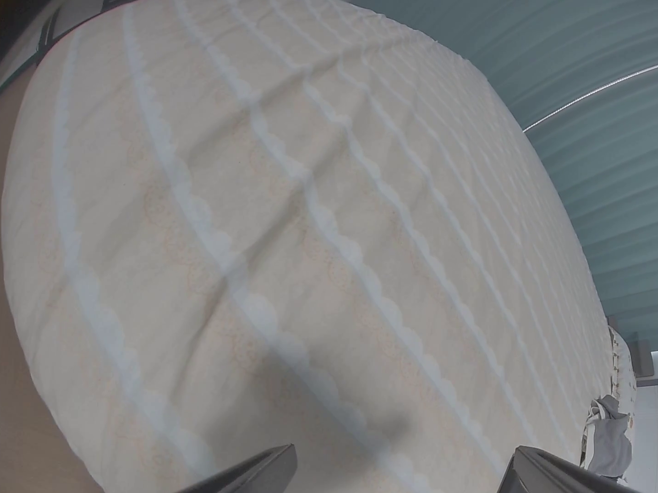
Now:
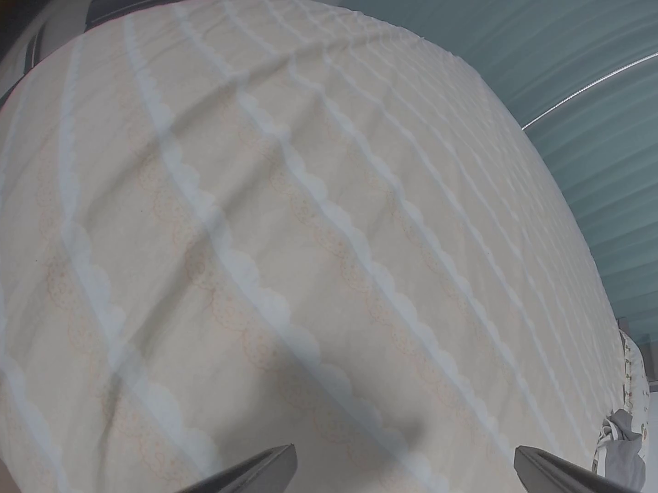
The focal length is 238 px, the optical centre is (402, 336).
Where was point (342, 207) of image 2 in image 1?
[391, 187]
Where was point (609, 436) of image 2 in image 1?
[597, 415]
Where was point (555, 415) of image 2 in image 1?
[549, 382]
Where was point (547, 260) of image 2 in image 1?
[542, 250]
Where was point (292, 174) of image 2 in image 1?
[354, 157]
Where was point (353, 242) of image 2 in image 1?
[400, 214]
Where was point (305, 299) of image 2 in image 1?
[369, 249]
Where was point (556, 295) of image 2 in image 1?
[550, 281]
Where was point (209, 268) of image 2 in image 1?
[300, 216]
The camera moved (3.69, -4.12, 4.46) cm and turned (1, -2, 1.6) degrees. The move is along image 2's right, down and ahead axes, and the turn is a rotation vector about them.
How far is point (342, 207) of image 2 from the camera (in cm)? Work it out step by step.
Match in image 1: (391, 187)
Lens distortion: too large to triangulate
Depth by eye ≈ 15.9 cm
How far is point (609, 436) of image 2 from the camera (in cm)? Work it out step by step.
Match in image 1: (597, 415)
Lens distortion: too large to triangulate
Depth by eye ≈ 46.0 cm
